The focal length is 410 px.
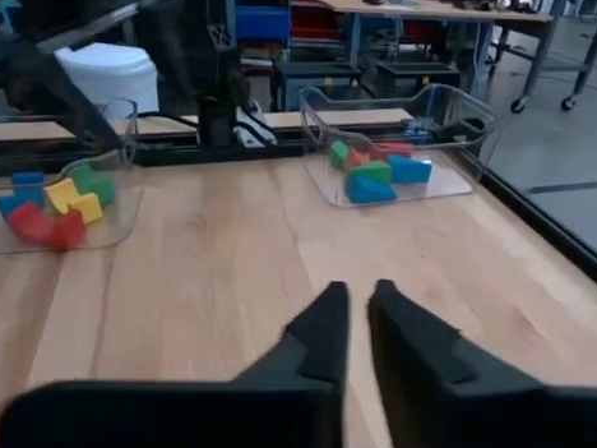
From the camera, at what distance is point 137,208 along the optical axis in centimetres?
50.6

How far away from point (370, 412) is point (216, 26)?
46.2 centimetres

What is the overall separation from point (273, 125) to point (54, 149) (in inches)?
12.57

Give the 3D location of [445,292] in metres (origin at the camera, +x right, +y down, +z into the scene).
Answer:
(0.147, 0.069, 0.404)

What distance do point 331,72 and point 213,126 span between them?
1.84 meters

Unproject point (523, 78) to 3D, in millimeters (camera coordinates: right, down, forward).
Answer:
(2275, -1468, 4031)

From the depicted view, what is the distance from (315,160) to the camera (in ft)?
1.98

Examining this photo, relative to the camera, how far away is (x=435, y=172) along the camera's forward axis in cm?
61.0

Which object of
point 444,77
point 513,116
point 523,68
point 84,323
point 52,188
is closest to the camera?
point 84,323

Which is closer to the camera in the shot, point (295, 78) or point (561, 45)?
point (295, 78)

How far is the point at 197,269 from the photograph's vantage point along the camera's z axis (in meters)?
0.42

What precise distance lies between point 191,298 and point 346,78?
7.022 feet

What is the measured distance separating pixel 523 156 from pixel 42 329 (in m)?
2.92

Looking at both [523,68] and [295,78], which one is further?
[523,68]

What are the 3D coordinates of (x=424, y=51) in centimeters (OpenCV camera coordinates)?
(117.9, -161.2, 380.1)

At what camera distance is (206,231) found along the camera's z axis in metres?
0.47

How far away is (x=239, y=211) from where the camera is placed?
511 millimetres

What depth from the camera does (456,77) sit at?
2399 millimetres

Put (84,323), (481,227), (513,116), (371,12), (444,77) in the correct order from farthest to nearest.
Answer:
1. (513,116)
2. (371,12)
3. (444,77)
4. (481,227)
5. (84,323)

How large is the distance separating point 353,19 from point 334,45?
403 mm

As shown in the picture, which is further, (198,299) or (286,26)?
(286,26)

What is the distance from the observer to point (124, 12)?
0.32 metres

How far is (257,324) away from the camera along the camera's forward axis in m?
0.36
